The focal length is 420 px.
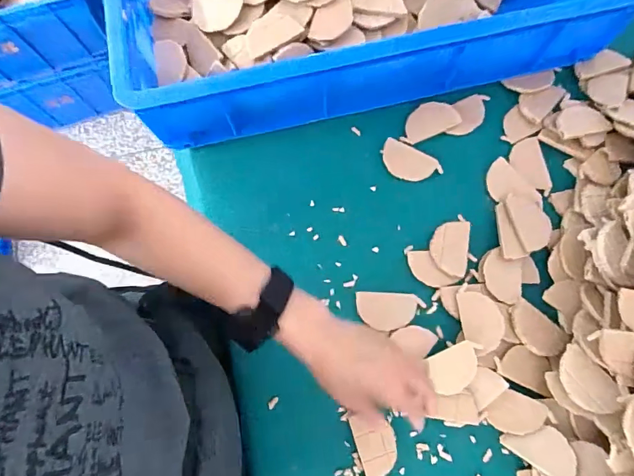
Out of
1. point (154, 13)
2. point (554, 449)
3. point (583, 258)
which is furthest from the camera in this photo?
point (154, 13)

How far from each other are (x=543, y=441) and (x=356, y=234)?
29.6cm

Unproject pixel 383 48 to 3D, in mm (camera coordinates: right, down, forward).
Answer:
(71, -201, 441)

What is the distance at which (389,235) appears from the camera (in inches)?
20.16

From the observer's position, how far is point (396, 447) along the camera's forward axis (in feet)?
1.476

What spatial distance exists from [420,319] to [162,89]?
377 mm

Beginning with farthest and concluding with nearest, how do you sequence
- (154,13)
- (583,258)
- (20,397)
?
1. (154,13)
2. (583,258)
3. (20,397)

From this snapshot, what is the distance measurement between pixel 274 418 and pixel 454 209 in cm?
32.6

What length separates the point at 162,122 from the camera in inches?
18.68

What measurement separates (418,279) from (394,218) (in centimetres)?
8.0

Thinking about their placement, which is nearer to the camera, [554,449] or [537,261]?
[554,449]

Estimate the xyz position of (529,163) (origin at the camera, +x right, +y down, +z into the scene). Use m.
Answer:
(0.268, -0.094, 0.524)

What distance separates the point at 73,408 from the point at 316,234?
1.197ft

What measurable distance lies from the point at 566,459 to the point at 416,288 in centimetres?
22.2

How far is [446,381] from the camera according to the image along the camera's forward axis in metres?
0.448

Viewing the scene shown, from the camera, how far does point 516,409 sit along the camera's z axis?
44.5 cm

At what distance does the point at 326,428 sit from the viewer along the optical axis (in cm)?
46.1

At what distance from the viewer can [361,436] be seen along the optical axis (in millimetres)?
449

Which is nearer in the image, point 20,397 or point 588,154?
point 20,397

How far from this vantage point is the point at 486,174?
0.522 meters

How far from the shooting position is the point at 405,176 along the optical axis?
52.7cm

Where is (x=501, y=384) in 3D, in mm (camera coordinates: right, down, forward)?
(200, 158, 450)

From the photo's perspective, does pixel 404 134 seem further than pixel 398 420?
Yes
